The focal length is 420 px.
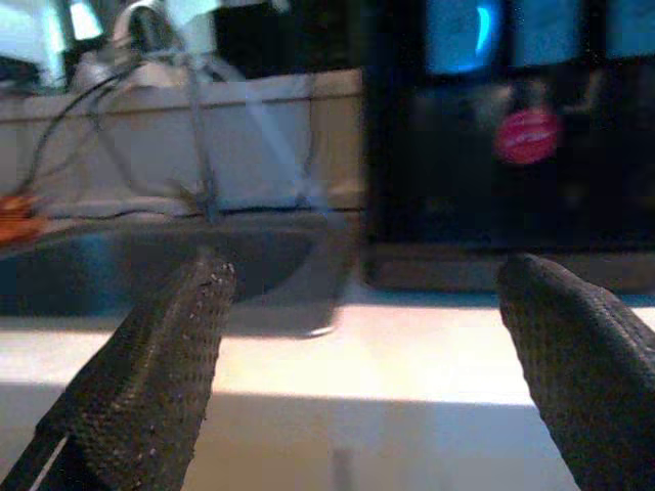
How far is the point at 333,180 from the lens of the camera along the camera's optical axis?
684 mm

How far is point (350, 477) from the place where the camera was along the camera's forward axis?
0.25 m

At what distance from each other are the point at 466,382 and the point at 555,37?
0.27 meters

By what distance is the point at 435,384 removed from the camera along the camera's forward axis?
23.6cm

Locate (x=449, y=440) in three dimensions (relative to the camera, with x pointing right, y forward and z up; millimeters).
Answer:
(67, 231, -109)

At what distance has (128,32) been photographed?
0.51 metres

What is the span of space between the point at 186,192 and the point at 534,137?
55.4cm

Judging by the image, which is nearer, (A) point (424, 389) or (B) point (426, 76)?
(A) point (424, 389)

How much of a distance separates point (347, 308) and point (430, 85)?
7.66 inches

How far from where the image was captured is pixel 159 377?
64mm

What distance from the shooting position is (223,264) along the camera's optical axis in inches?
3.83

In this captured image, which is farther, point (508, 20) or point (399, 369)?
point (508, 20)

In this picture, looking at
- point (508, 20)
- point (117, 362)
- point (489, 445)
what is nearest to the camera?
point (117, 362)

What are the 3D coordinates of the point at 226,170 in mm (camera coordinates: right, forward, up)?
(-178, 709, 128)

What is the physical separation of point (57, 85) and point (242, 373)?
83.2 centimetres

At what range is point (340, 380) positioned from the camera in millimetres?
246

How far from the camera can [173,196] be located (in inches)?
28.78
